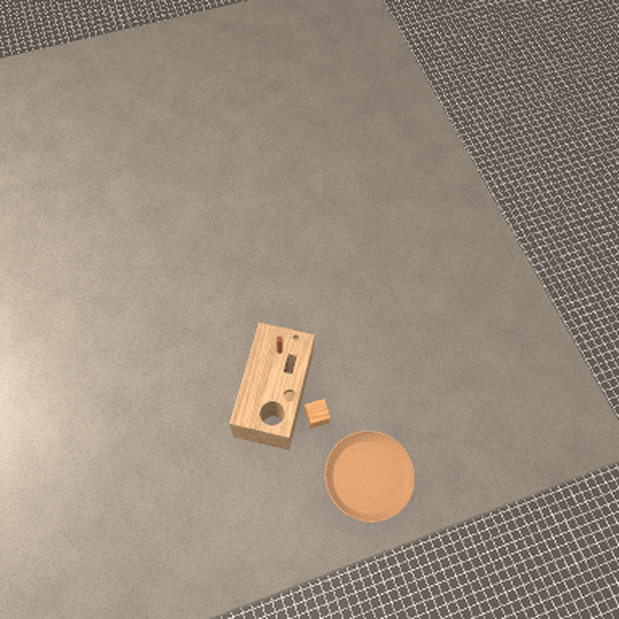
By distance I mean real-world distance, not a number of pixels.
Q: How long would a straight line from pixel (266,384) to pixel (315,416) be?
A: about 9.4 cm
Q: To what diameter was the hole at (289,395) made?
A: about 1.8 cm
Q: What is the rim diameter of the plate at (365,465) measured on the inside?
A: about 13.1 cm
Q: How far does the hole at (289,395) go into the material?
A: about 1.1 cm
